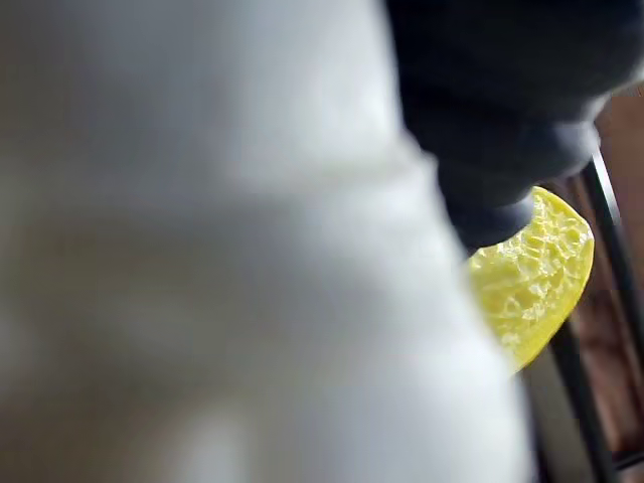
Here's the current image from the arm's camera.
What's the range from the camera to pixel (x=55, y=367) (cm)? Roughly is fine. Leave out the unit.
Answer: 3
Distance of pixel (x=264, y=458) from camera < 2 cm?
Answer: no
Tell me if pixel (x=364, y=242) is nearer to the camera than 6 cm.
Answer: yes
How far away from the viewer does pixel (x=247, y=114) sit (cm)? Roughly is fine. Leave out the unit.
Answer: 4
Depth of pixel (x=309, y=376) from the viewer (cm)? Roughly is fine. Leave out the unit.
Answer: 4
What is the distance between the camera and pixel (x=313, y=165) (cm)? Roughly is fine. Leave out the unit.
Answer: 4
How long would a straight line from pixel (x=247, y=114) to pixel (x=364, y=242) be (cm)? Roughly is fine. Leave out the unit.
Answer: 2
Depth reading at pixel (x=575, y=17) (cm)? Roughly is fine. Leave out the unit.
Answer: 5
